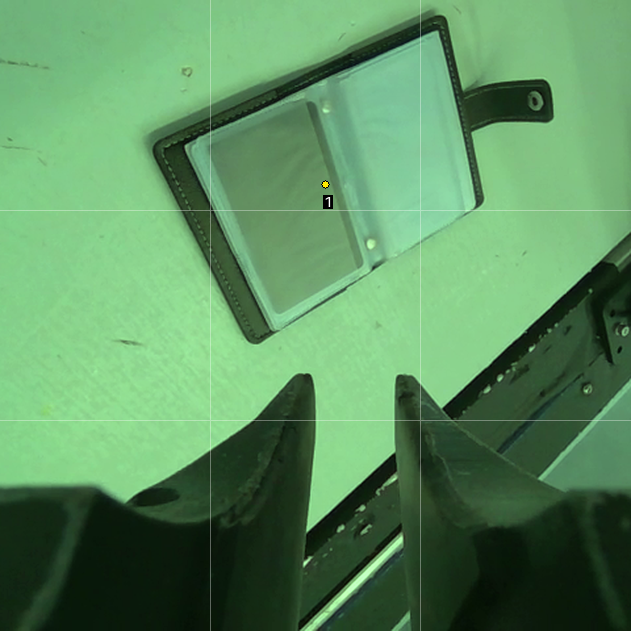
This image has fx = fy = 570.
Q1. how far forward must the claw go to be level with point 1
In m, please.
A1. About 0.13 m

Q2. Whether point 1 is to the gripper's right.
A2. No

